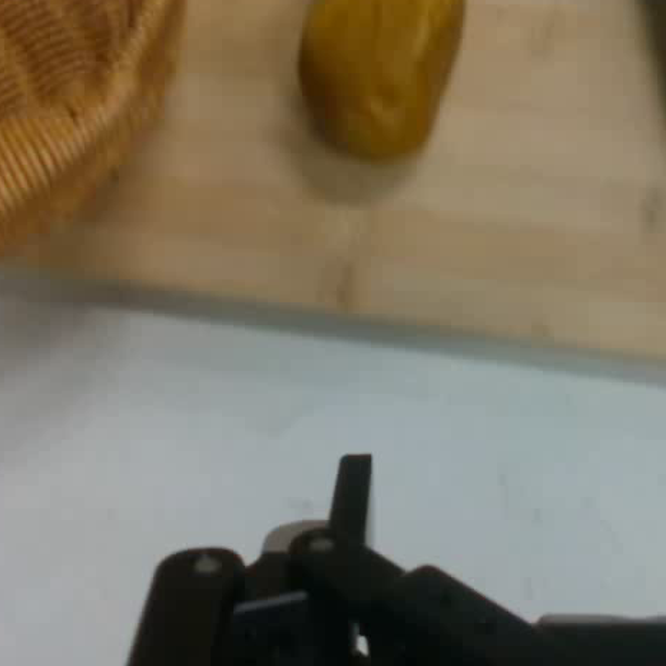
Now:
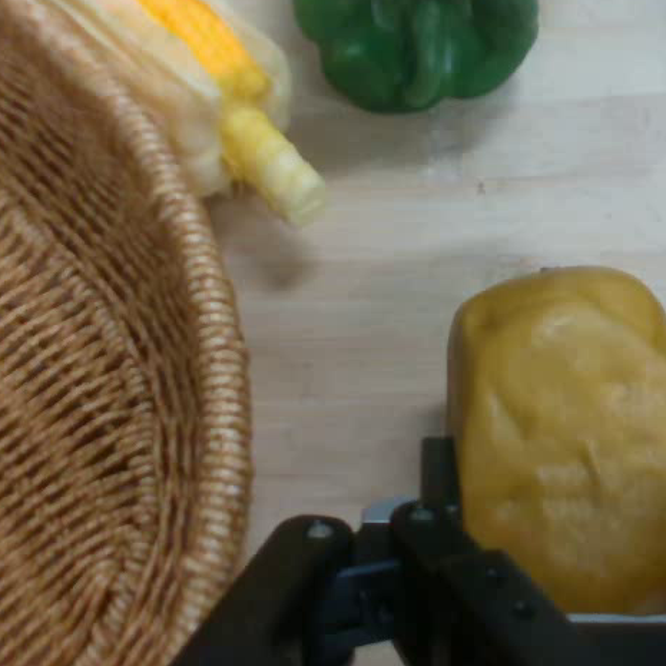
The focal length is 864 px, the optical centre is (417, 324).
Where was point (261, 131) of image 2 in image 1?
out of view
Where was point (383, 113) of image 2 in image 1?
out of view
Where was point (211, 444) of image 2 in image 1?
out of view
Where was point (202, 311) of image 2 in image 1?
out of view
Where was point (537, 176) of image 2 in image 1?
out of view
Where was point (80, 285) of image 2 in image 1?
out of view
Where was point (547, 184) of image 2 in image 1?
out of view
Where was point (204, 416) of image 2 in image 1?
out of view
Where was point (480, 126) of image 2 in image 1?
out of view
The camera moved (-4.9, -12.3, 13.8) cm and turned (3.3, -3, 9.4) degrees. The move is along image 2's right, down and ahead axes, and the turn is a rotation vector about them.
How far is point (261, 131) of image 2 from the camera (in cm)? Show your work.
In image 1: out of view, so can't triangulate
Depth by eye ≈ 22.9 cm
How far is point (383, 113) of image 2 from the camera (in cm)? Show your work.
In image 1: out of view, so can't triangulate
Depth by eye ≈ 26.5 cm
